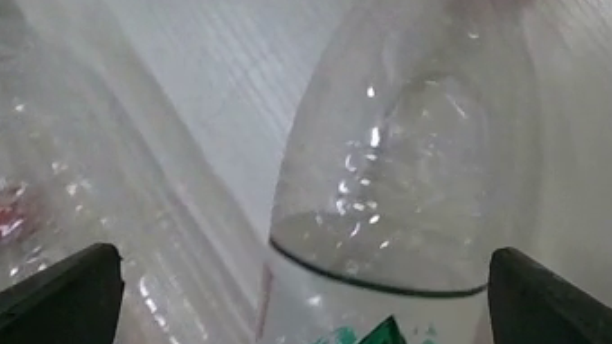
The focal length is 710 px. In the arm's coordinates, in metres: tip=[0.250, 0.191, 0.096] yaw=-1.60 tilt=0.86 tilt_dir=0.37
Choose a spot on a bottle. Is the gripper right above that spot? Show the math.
Bottle: at (395, 181)
Spot straight below the gripper: (356, 237)
Gap right in the picture ≈ 0.008 m
Gap up in the picture ≈ 0.013 m
Picture right, in the arm's axes = (cos(yaw), sin(yaw)) = (cos(-1.60), sin(-1.60)) = (-0.029, -1.000)
Picture up, in the arm's axes = (-sin(yaw), cos(yaw)) = (1.000, -0.029)
Move = gap right * picture right + gap up * picture up = 0.008 * (-0.029, -1.000) + 0.013 * (1.000, -0.029) = (0.013, -0.008) m
New position = tip + move = (0.250, 0.191) + (0.013, -0.008) = (0.263, 0.183) m
Distance to move = sqrt(0.013^2 + (-0.008)^2) = 0.015 m
Lined up (within 0.02 m)? 0.015 < 0.02, so yes
